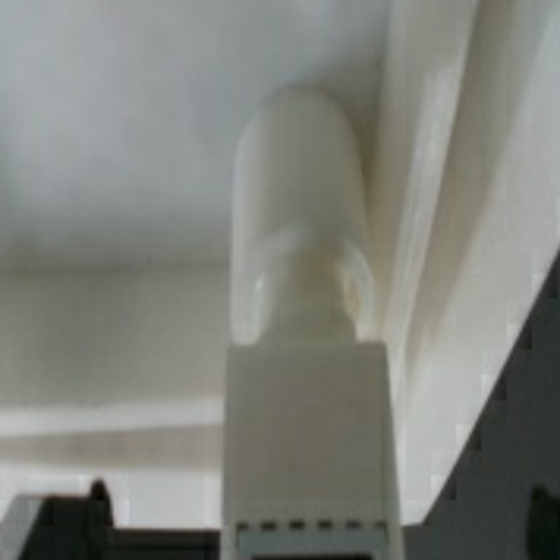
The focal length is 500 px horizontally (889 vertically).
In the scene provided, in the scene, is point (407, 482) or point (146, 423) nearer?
point (146, 423)

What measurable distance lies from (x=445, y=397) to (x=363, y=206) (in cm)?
4.3

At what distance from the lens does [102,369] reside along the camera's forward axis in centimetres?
12.7

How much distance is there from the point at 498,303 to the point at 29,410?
113 mm

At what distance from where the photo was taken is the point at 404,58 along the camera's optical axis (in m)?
0.102

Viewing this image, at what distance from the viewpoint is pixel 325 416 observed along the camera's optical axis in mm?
87

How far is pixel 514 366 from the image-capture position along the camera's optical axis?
178mm

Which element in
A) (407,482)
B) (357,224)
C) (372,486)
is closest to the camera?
(372,486)

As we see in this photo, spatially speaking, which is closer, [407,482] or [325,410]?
[325,410]

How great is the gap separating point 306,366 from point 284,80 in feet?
0.137

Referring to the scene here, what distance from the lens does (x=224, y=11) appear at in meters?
0.105

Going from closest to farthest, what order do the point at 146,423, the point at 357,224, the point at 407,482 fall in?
the point at 357,224 → the point at 146,423 → the point at 407,482

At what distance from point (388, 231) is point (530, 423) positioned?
0.384 ft

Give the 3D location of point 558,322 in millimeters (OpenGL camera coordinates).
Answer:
(94, -8, -168)

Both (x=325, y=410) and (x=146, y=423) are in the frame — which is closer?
(x=325, y=410)

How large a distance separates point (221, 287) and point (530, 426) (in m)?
0.133

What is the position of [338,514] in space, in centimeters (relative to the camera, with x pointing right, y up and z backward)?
(1.0, -2.2, -8.3)

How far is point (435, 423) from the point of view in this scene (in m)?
0.138

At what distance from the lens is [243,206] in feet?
0.357

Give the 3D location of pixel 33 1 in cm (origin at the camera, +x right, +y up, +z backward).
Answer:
(-5.1, 3.2, -10.3)

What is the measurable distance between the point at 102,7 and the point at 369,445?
0.241 ft

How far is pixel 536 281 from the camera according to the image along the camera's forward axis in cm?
11.2

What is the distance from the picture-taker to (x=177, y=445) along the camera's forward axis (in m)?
0.140
